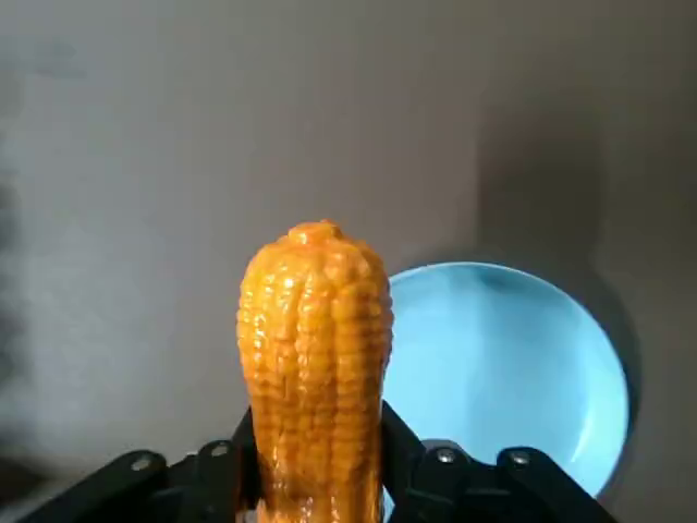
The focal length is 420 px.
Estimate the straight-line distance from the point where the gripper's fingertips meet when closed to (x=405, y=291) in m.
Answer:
0.100

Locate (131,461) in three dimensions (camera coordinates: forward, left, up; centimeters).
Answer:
(10.2, 5.3, -4.8)

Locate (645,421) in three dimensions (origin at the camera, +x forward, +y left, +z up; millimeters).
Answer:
(251, -177, -95)

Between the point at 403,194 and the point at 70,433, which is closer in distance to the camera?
the point at 403,194

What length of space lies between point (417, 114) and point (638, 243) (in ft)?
0.463

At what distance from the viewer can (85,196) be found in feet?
0.802

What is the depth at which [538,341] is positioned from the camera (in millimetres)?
242

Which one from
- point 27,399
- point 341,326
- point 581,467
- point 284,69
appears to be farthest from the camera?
point 27,399

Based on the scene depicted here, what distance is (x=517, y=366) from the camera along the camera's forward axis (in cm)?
24.6

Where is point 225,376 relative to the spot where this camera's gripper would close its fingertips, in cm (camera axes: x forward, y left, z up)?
(10.6, 6.9, -1.6)

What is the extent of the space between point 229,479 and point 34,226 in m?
0.235

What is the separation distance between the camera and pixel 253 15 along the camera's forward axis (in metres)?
0.220

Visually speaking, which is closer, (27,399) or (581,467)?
(581,467)

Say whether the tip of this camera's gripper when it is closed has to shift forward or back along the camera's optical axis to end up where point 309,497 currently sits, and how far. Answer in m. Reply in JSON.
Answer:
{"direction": "back", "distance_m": 0.042}

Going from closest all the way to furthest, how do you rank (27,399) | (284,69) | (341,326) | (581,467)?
(341,326) < (284,69) < (581,467) < (27,399)

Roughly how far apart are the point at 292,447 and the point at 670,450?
26.1cm

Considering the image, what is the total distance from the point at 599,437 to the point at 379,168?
204mm

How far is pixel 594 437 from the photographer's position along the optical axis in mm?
249

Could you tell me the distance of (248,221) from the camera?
0.242 m

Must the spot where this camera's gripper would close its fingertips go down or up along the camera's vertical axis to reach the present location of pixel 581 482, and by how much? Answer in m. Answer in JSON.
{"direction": "down", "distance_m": 0.077}

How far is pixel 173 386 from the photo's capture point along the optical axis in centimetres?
26.6

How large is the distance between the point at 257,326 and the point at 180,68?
0.592 ft

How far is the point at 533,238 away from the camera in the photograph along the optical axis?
0.234 m

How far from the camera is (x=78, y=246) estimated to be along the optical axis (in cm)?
25.1

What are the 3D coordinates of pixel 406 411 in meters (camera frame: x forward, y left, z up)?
(0.256, -0.035, -0.090)

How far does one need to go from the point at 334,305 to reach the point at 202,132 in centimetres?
16.9

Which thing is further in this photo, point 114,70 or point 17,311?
point 17,311
